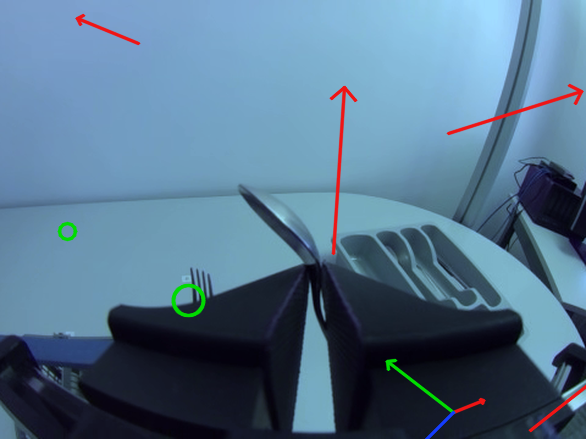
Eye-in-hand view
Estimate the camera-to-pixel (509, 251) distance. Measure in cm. 114.3 cm
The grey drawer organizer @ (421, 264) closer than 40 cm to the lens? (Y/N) N
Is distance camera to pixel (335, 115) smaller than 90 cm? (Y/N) Y
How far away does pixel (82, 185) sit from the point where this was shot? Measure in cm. 53.7 cm
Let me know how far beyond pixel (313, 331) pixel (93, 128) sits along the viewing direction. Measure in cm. 8.5 cm
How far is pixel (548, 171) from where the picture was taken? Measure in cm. 76.7 cm
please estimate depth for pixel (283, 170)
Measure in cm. 71.3 cm
